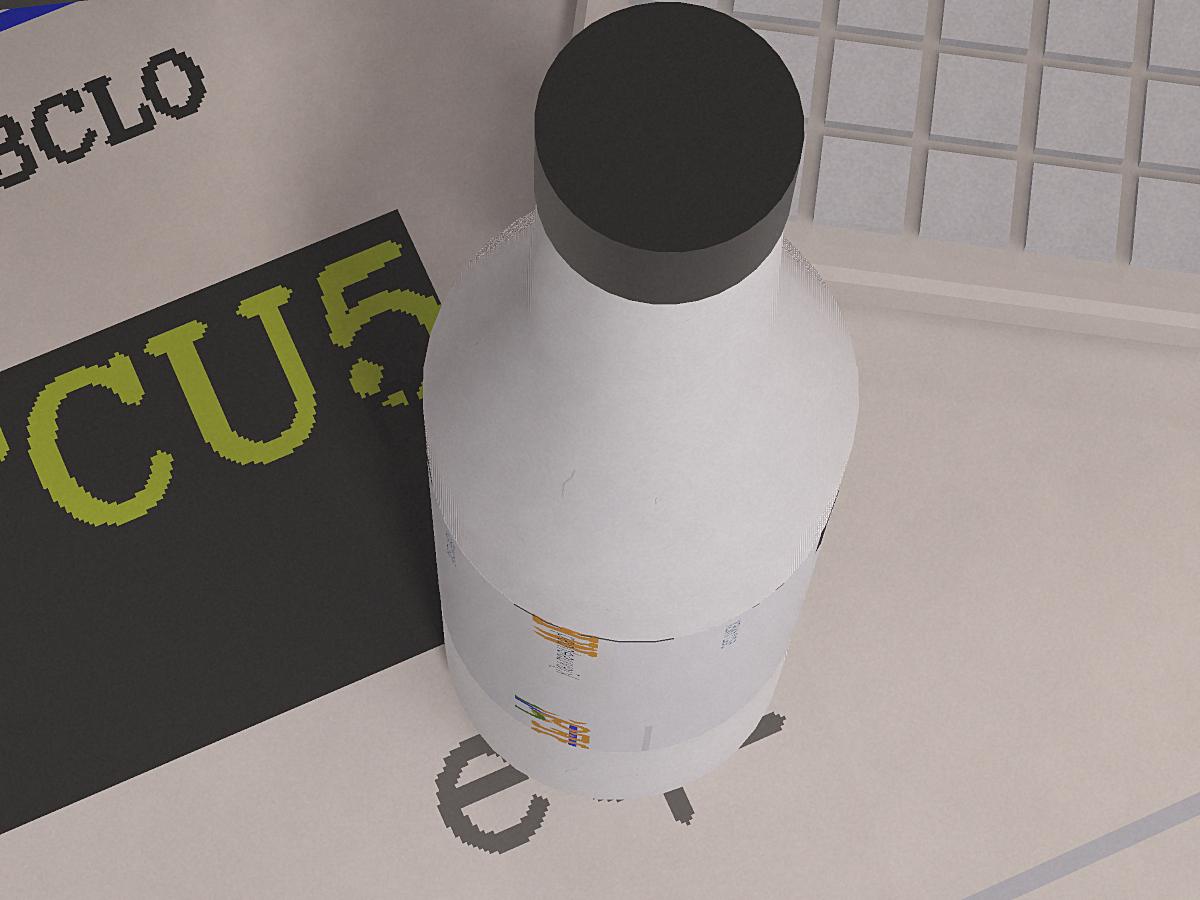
straight-line distance point (x=804, y=374) to the bottle located at (x=638, y=415): 28 mm
Euclidean distance point (x=718, y=66) to point (x=575, y=740): 190 mm
distance camera to the bottle located at (x=638, y=415): 420 mm
